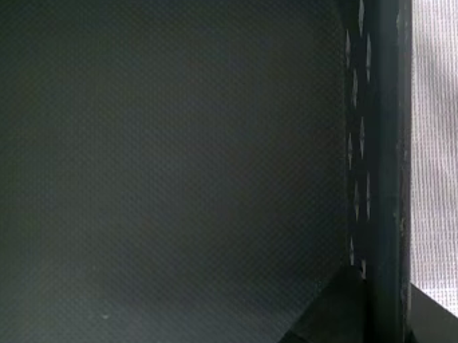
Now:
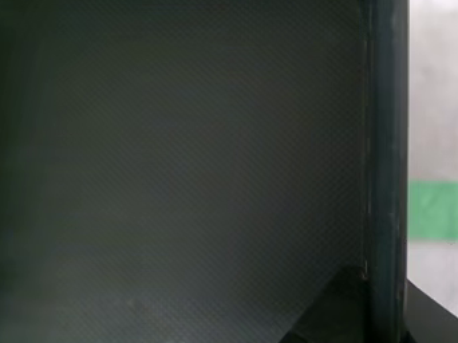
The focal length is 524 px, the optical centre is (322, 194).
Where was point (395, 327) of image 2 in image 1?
on the gripper
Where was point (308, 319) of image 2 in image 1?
on the gripper
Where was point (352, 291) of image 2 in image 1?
on the gripper
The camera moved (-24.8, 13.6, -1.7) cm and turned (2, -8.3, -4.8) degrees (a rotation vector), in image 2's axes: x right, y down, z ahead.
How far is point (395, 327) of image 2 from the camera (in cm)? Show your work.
Same point in image 1: it moves with the camera, so can't triangulate
Depth ≈ 7.7 cm
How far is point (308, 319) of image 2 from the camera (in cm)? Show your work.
Same point in image 1: it moves with the camera, so can't triangulate
Depth ≈ 7.9 cm
